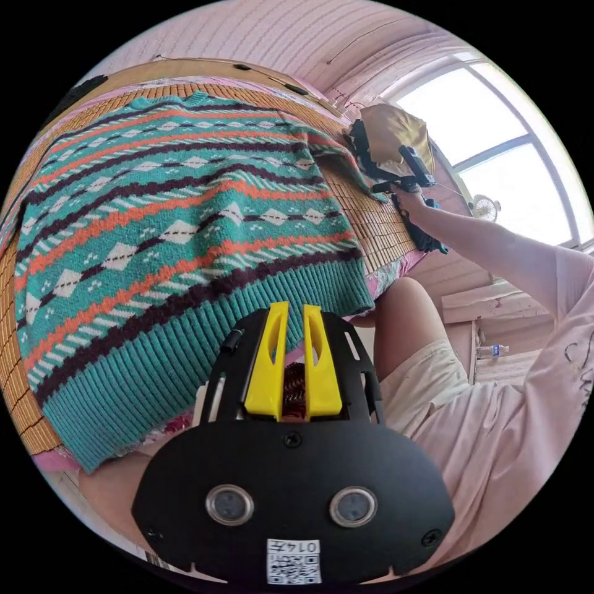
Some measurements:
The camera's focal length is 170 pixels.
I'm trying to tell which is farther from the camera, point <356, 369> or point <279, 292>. Point <279, 292>
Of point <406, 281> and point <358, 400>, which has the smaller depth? Point <358, 400>
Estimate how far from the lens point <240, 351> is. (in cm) 8.3 cm
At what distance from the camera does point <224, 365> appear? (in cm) 7.5 cm
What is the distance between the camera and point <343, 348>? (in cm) 8.7 cm
